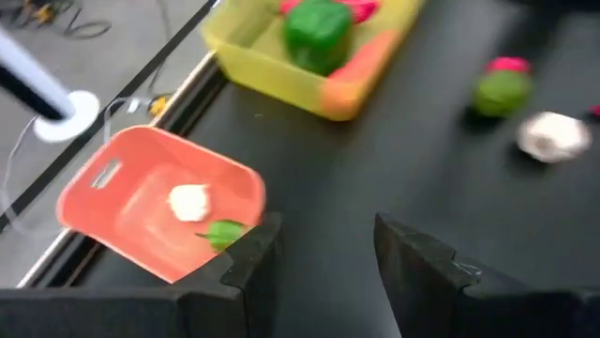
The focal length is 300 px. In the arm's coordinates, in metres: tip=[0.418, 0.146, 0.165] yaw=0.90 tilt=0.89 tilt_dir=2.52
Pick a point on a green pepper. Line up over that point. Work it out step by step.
Green pepper: pixel (317, 24)
Going straight down, the gripper lands at: (328, 296)
Error right in the picture ~ 0.001 m
Error up in the picture ~ 0.248 m
Picture right, in the arm's axes = (cos(yaw), sin(yaw)) = (cos(0.90), sin(0.90)) = (0.622, 0.783)
Picture up, in the arm's axes = (-sin(yaw), cos(yaw)) = (-0.783, 0.622)
Move = error right * picture right + error up * picture up = 0.001 * (0.622, 0.783) + 0.248 * (-0.783, 0.622) = (-0.194, 0.155) m
Target = tip + move = (0.418, 0.146) + (-0.194, 0.155) = (0.224, 0.301) m
Length of the move = sqrt((-0.194)**2 + 0.155**2) = 0.248 m
Lined up before the move (within 0.02 m)? 0.248 >= 0.02, so no
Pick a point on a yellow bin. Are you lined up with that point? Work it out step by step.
Yellow bin: pixel (242, 26)
Going straight down, the gripper lands at: (328, 296)
Error right in the picture ~ -0.091 m
Error up in the picture ~ 0.304 m
Picture right, in the arm's axes = (cos(yaw), sin(yaw)) = (cos(0.90), sin(0.90)) = (0.622, 0.783)
Picture up, in the arm's axes = (-sin(yaw), cos(yaw)) = (-0.783, 0.622)
Move = error right * picture right + error up * picture up = -0.091 * (0.622, 0.783) + 0.304 * (-0.783, 0.622) = (-0.295, 0.118) m
Target = tip + move = (0.418, 0.146) + (-0.295, 0.118) = (0.123, 0.264) m
Length of the move = sqrt((-0.295)**2 + 0.118**2) = 0.318 m
Lined up (within 0.02 m)? 0.318 >= 0.02, so no
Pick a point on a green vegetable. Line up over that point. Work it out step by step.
Green vegetable: pixel (504, 87)
Going straight down, the gripper lands at: (328, 296)
Error right in the picture ~ 0.178 m
Error up in the picture ~ 0.177 m
Picture right, in the arm's axes = (cos(yaw), sin(yaw)) = (cos(0.90), sin(0.90)) = (0.622, 0.783)
Picture up, in the arm's axes = (-sin(yaw), cos(yaw)) = (-0.783, 0.622)
Move = error right * picture right + error up * picture up = 0.178 * (0.622, 0.783) + 0.177 * (-0.783, 0.622) = (-0.028, 0.249) m
Target = tip + move = (0.418, 0.146) + (-0.028, 0.249) = (0.390, 0.395) m
Length of the move = sqrt((-0.028)**2 + 0.249**2) = 0.251 m
Lined up before the move (within 0.02 m)? 0.251 >= 0.02, so no
